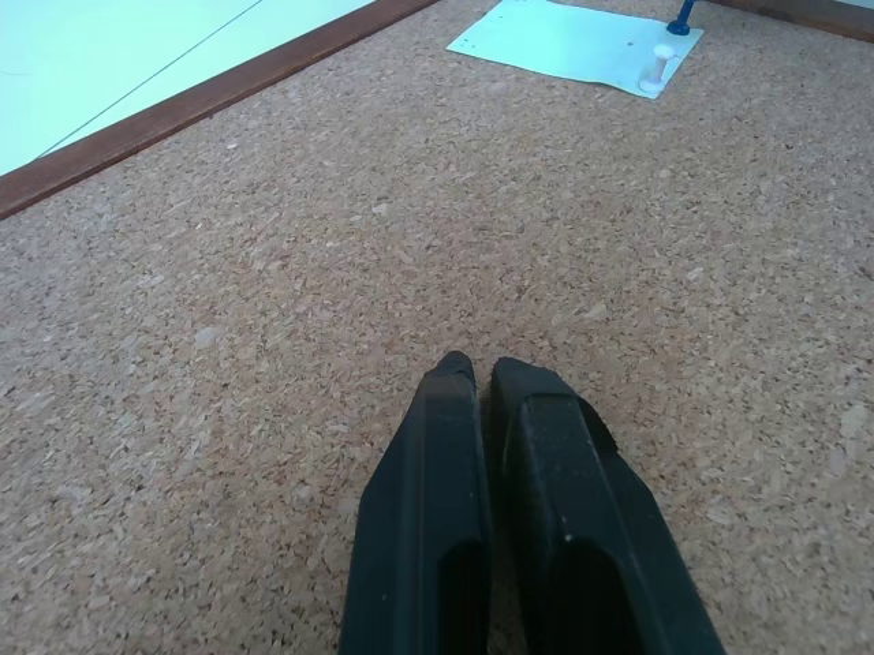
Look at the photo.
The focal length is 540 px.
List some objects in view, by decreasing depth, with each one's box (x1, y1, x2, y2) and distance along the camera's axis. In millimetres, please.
blue push pin: [666, 0, 695, 35]; 180 mm
white push pin: [639, 44, 676, 93]; 163 mm

